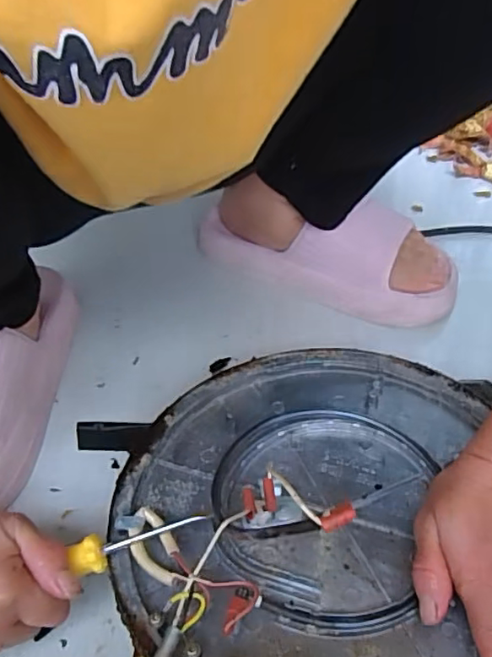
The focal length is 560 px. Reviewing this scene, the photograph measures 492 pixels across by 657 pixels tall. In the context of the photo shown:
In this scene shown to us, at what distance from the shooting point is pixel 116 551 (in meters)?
0.324

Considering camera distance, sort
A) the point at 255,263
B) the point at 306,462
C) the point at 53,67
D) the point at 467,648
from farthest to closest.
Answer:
the point at 255,263
the point at 306,462
the point at 467,648
the point at 53,67

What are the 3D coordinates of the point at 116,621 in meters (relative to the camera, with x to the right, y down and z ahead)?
(-0.084, 0.188, 0.339)

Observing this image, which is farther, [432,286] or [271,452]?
[432,286]

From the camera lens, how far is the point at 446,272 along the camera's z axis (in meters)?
0.537

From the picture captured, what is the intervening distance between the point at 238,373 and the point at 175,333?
12.3 cm

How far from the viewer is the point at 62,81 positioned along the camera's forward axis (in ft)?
0.549

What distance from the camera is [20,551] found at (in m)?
0.300

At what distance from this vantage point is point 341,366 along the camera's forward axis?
44.3cm

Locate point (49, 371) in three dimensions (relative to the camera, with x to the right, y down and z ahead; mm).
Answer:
(-166, 40, 491)

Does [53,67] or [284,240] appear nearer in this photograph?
[53,67]

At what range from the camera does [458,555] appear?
0.947 feet

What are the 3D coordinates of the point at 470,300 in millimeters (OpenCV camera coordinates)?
(253, -28, 634)

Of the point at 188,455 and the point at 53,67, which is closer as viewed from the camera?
the point at 53,67

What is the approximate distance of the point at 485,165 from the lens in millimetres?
723

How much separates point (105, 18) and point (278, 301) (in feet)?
1.362

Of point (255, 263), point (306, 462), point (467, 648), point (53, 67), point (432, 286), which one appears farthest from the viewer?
point (255, 263)

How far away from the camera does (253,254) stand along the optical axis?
0.604 metres

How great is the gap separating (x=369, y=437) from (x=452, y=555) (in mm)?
114

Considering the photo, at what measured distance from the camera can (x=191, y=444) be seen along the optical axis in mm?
399

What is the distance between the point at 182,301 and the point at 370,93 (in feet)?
0.954

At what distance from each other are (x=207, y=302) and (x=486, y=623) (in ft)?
1.277

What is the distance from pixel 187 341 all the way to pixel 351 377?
0.547 feet
